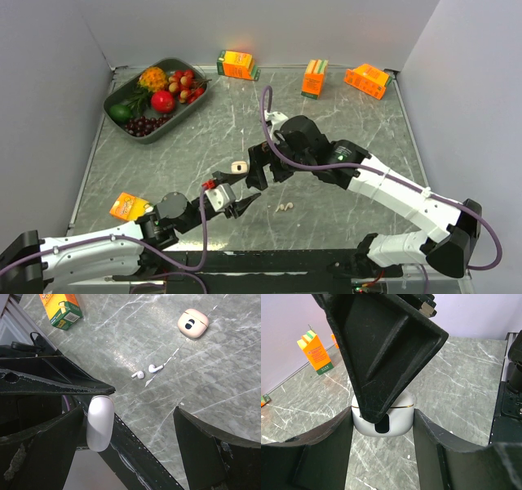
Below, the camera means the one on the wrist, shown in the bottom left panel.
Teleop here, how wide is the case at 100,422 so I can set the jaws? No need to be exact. 1 in
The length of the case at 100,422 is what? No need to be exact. 2 in
